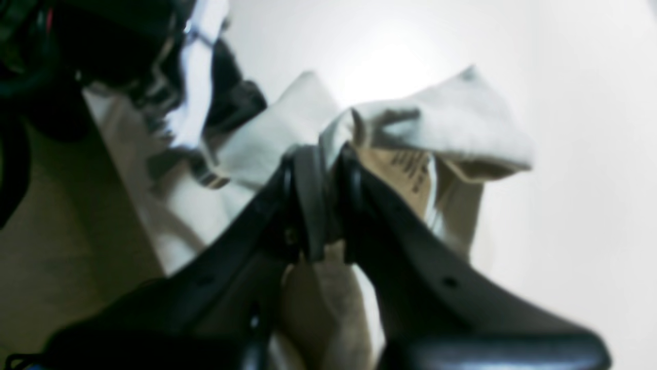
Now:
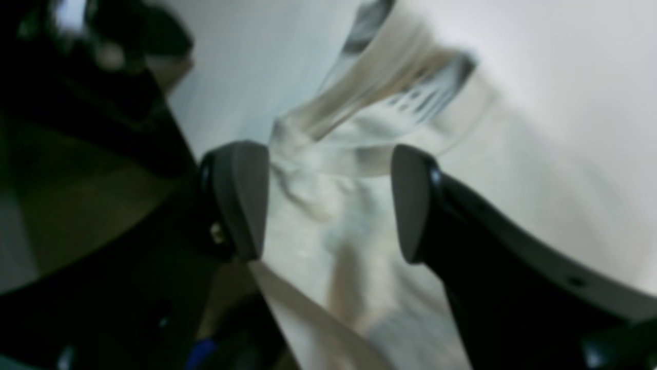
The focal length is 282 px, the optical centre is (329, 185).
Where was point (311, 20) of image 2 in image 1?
[251, 31]
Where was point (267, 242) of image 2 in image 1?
[189, 252]
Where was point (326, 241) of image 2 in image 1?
hidden
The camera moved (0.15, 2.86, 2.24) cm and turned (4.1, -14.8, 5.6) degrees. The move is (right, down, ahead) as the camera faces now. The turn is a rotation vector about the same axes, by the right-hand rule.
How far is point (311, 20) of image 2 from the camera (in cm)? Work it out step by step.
Same point in image 1: (251, 31)
Lens distortion: small
Corrected for the turn = (251, 31) rotated by (-4.1, 14.8, -5.6) degrees = (315, 66)
Disparity in y = 66 - 20 = 46 px
Pixels from centre = 66 - 185 = -119 px
Depth = (focal length * move down - pixels from centre * move ahead) / disparity = (282 * 2.86 - (-119) * 2.24) / 46 = (806.52 - (-266.56)) / 46 = 1073.08 / 46 = 23.3 cm
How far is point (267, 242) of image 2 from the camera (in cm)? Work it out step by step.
Same point in image 1: (189, 252)
Lens distortion: small
Corrected for the turn = (189, 252) rotated by (-4.1, 14.8, -5.6) degrees = (277, 276)
Disparity in y = 276 - 242 = 34 px
Pixels from centre = 276 - 185 = 91 px
Depth = (focal length * move down - pixels from centre * move ahead) / disparity = (282 * 2.86 - 91 * 2.24) / 34 = (806.52 - 203.84) / 34 = 602.68 / 34 = 17.7 cm
